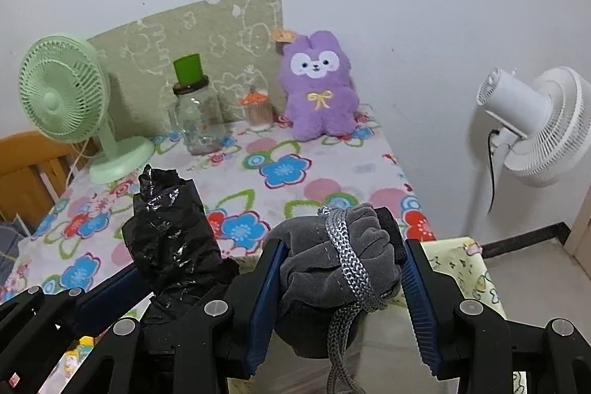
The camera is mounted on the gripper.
To get the white fan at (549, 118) more centred, should the arm rotate the camera a bit left?
No
Is more or less of the white fan found on the photo's left half than on its right half?
Less
